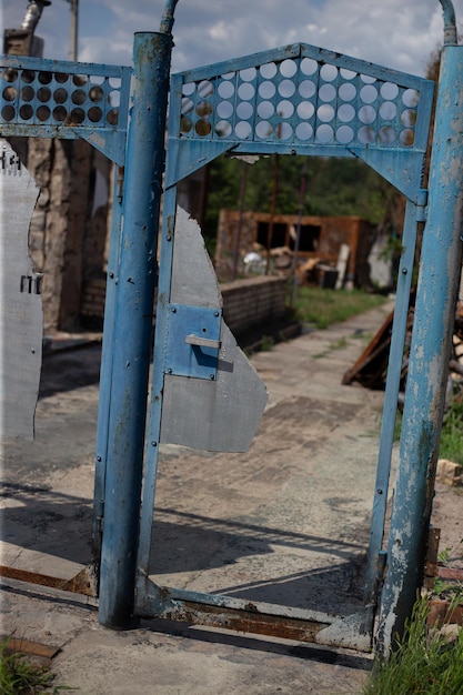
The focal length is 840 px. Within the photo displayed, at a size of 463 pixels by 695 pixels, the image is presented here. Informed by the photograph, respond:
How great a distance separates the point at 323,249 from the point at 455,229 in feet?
76.4

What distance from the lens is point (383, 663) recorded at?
304cm

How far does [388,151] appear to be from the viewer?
2979 mm

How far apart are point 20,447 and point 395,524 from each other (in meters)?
3.63

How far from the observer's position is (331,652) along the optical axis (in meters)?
3.31

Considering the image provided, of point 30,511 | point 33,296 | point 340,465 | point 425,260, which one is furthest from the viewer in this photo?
point 340,465

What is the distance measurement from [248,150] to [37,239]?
322 inches

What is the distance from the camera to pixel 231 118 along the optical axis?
3168 mm

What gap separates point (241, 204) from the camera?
528 inches

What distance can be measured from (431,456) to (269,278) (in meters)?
11.7

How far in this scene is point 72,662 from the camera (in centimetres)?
304

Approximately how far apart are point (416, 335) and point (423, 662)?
3.72 ft

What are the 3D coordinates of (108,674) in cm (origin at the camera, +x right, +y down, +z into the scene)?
(-43, 115, 296)

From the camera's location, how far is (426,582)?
10.4ft

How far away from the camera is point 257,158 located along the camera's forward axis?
3.13 meters

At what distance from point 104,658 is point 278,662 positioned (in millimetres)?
647

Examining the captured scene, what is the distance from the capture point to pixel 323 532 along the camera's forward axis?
4.84m

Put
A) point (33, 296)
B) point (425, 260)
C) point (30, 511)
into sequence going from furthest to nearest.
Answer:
point (30, 511)
point (33, 296)
point (425, 260)

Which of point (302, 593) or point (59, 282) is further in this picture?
point (59, 282)

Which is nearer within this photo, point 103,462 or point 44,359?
point 103,462

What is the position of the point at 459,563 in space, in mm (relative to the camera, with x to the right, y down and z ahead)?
(1155, 1096, 4285)

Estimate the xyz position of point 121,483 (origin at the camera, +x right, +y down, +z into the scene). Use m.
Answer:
(-0.43, 0.53, 3.29)

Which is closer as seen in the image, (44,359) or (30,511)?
(30,511)
